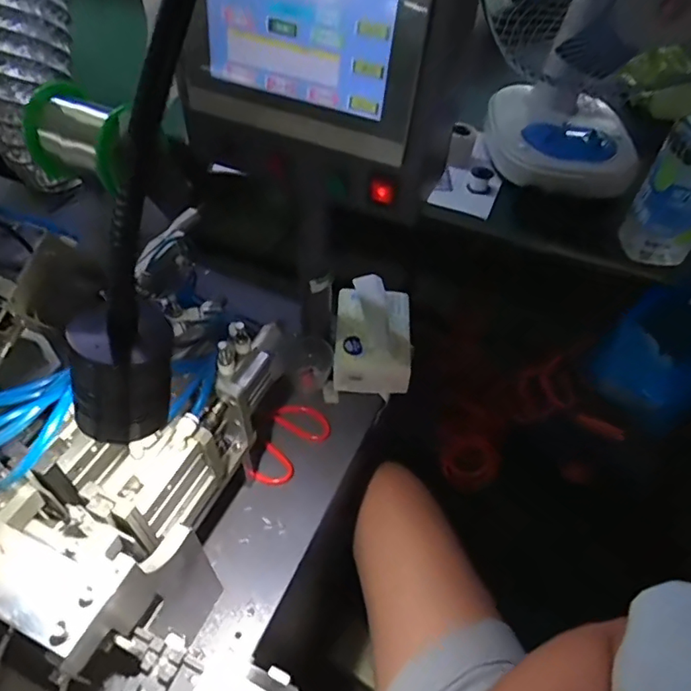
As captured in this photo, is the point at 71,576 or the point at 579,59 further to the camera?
the point at 579,59

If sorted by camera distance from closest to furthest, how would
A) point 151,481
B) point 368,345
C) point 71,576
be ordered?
point 71,576 < point 151,481 < point 368,345

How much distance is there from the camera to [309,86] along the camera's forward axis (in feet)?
1.389

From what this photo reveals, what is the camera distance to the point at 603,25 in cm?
55.8

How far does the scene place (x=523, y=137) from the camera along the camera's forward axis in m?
0.712

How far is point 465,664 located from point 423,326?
110.0cm

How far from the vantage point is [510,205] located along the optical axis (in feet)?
2.246

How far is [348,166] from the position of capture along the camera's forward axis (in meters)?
0.449

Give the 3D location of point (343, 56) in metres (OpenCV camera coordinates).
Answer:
(-0.001, -0.215, 0.398)

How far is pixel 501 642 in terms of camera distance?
544 mm

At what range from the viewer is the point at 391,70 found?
390mm

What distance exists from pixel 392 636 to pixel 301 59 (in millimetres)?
598

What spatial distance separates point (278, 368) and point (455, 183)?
0.339 metres

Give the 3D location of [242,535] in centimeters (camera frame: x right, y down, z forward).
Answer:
(-10.5, 19.5, 53.6)

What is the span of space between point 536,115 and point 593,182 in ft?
0.523

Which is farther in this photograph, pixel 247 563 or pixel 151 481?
pixel 247 563

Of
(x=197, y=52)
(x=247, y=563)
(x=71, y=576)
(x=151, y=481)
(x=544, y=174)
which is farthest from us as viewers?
(x=544, y=174)

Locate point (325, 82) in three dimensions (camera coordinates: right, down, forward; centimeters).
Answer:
(-1.5, -20.4, 41.5)

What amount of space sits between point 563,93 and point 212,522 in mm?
696

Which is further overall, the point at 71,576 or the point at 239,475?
the point at 239,475

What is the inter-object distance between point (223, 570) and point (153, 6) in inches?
19.82

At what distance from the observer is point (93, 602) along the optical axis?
295mm

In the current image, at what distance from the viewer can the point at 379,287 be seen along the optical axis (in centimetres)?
67.1
